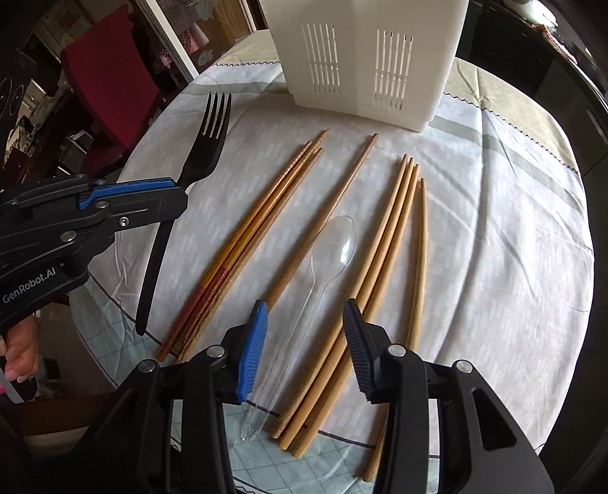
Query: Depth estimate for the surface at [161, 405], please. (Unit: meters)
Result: 0.052
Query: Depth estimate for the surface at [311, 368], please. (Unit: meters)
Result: 0.138
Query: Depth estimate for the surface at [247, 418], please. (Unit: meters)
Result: 0.136
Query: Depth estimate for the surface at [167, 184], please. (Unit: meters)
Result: 0.112
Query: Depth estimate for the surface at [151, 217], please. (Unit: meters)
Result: 0.097
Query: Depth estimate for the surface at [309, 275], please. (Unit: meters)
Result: 0.157
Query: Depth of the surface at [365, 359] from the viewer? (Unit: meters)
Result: 0.078
